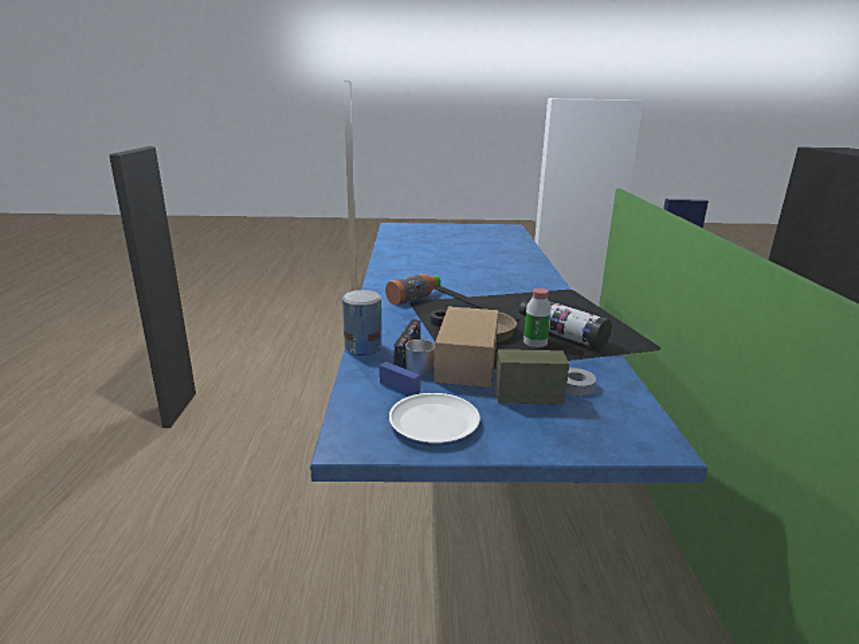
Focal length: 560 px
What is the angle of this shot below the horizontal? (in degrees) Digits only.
23

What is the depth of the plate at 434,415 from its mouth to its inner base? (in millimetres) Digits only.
10

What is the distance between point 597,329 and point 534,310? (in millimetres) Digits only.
127

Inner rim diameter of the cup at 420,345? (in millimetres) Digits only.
52

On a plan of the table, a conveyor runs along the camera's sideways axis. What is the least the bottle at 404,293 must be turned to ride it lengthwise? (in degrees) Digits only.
42

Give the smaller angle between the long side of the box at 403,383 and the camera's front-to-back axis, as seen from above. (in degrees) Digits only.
53

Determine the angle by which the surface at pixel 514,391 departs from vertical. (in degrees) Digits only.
0

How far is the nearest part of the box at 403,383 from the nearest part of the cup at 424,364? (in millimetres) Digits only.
44

